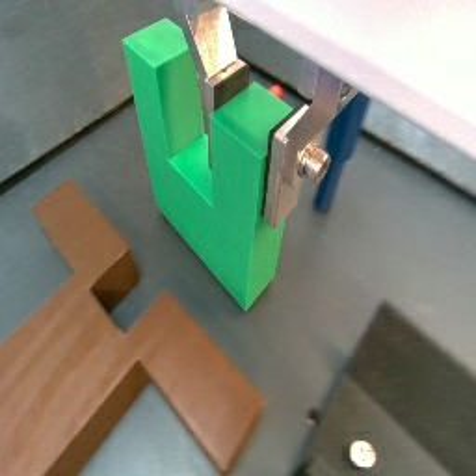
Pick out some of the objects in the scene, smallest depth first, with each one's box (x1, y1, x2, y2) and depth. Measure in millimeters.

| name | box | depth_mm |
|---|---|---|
| brown wooden block | [128, 294, 264, 470] | 144 |
| brown wooden block | [0, 290, 147, 476] | 147 |
| brown wooden block | [33, 180, 138, 311] | 180 |
| red object | [268, 84, 284, 100] | 296 |

